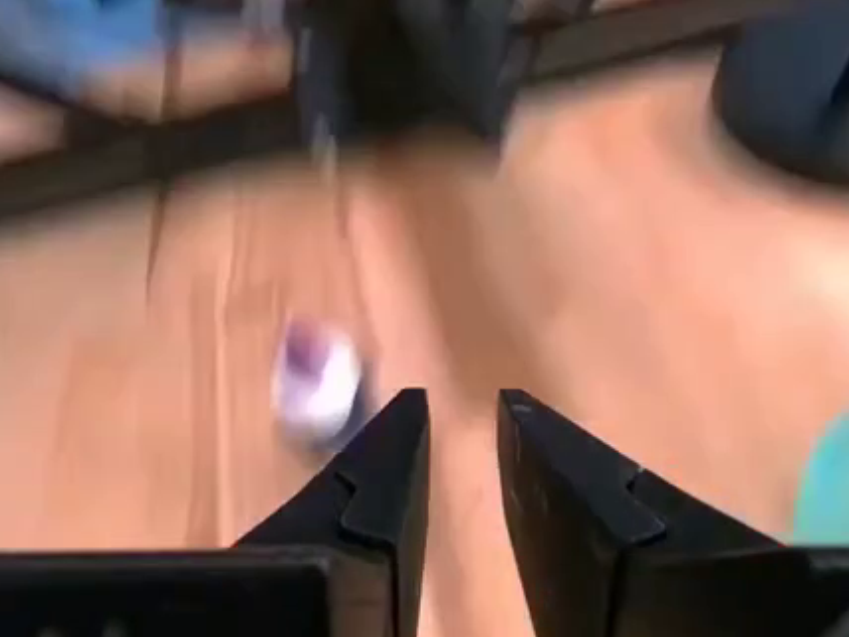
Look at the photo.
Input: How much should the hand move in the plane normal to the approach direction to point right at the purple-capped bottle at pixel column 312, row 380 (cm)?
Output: The gripper should go 4.1 cm to the left and 4.3 cm down.
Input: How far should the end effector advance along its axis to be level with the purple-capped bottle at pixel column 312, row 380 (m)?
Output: 0.097 m ahead.
